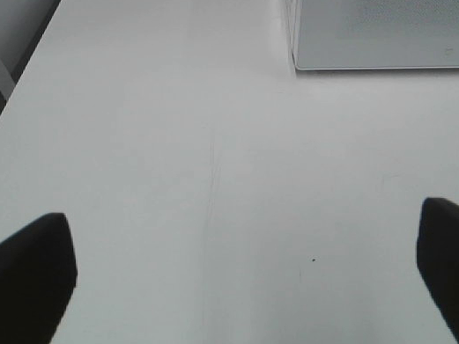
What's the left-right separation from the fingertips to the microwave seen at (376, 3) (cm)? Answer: 14.1 cm right.
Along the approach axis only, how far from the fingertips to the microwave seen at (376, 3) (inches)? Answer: 14.9 in.
